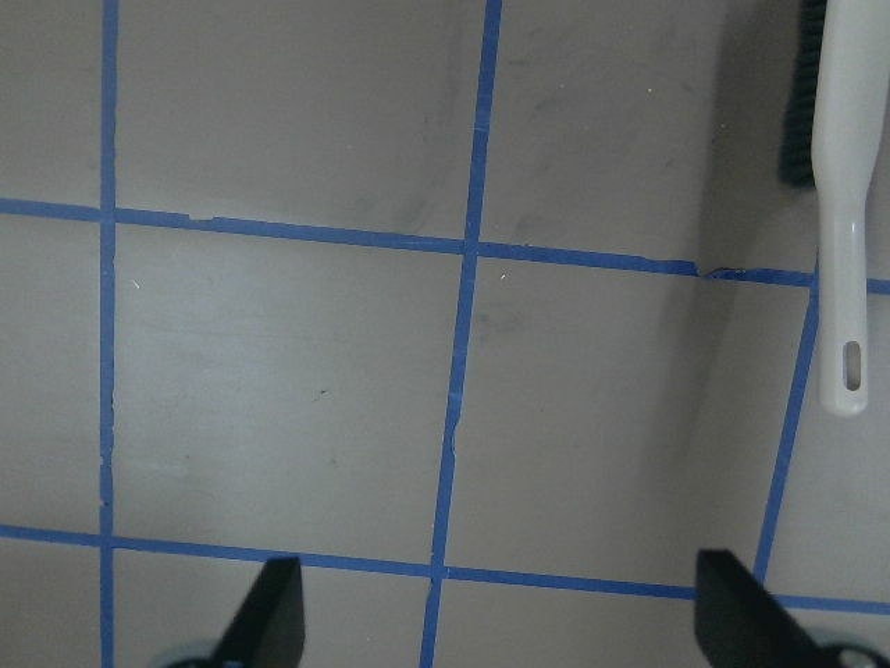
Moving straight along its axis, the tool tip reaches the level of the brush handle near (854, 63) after 21.9 centimeters.
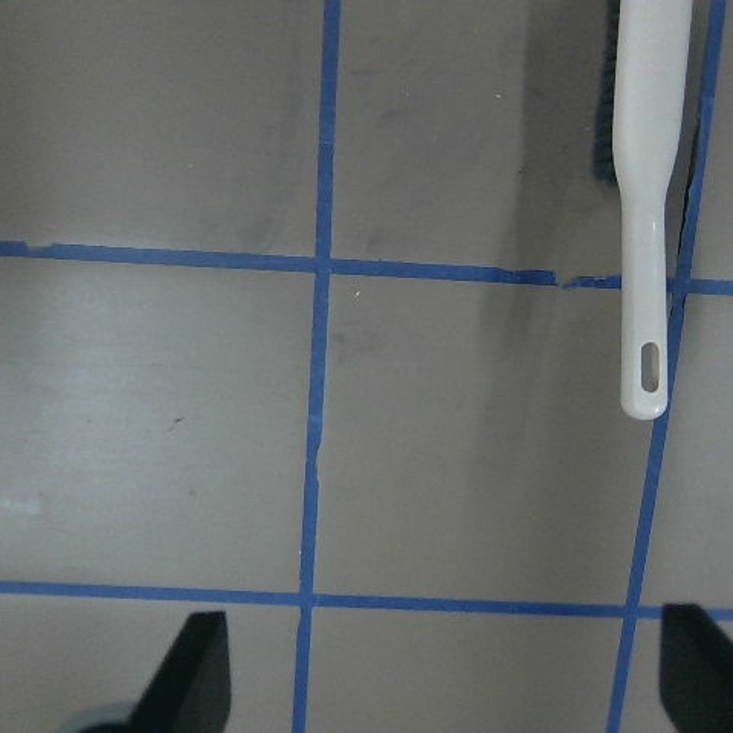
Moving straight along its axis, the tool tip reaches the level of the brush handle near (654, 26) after 24.5 centimeters.
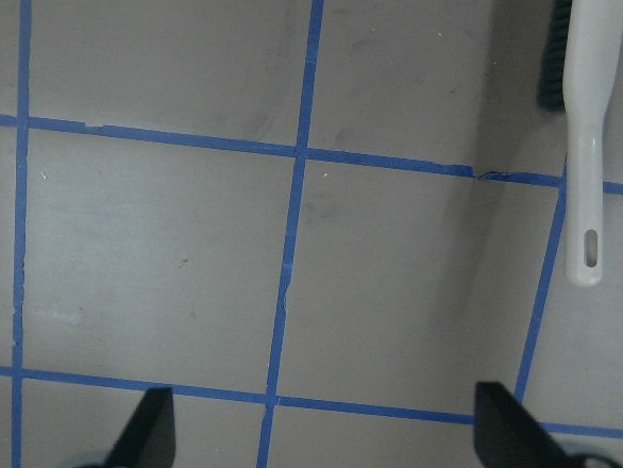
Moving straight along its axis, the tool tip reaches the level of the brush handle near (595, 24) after 22.0 centimeters.
